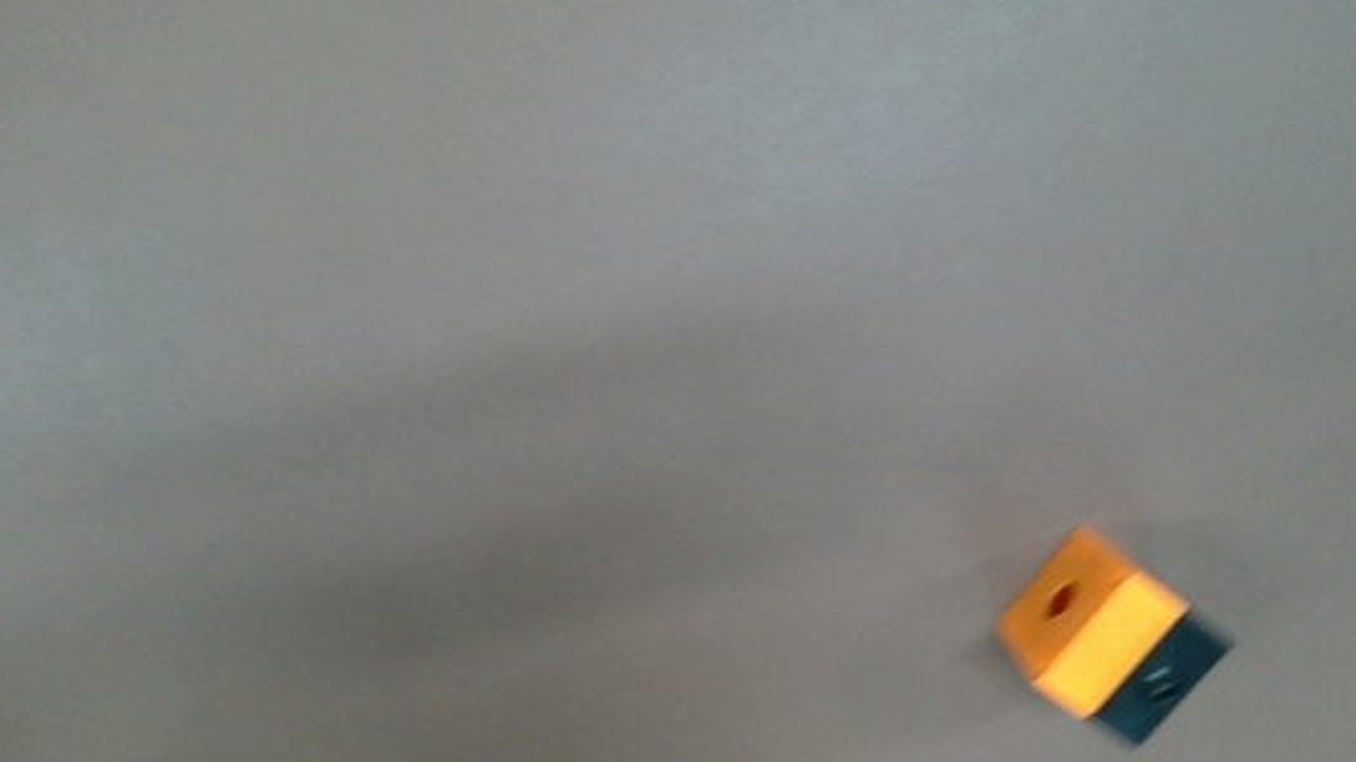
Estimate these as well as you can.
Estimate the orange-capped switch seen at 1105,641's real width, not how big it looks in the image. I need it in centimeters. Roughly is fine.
9
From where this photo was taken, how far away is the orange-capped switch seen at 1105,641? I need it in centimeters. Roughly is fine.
47
